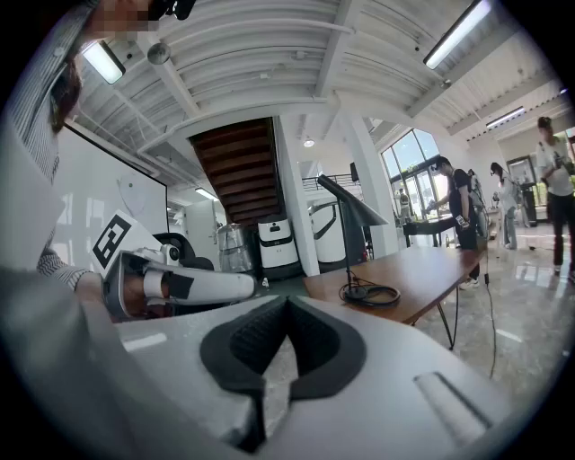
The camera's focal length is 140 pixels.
What's the depth of the spot at pixel column 358, row 142 in this frame? Use m. Digits only.
1.39

depth of the spot at pixel column 209, row 157
Use m. Digits only.
1.90

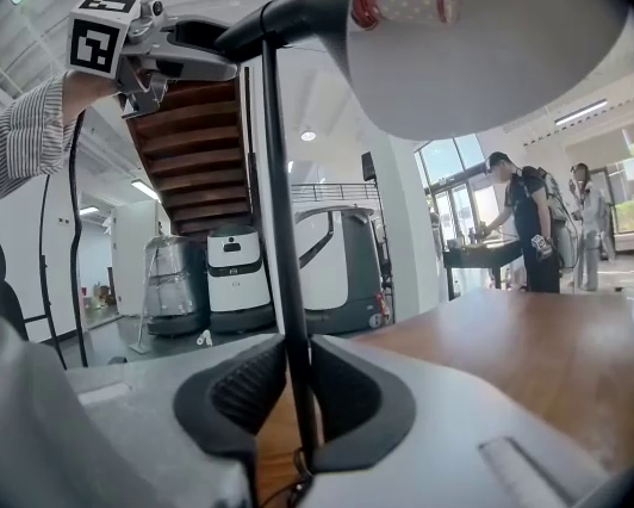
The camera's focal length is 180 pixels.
What's the depth of the spot at pixel column 343, row 156 in this frame? Use m. Digits only.
7.01

depth of the spot at pixel column 433, row 309
Use m. Digits only.
0.57

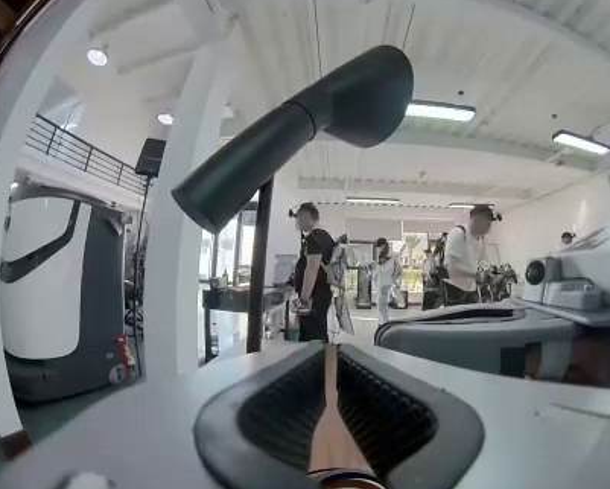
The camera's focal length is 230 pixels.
What's the depth of the spot at pixel column 291, row 84 in this frame? Use m. Digits only.
2.09

depth of the spot at pixel column 464, row 108
Use m. Digits only.
1.66

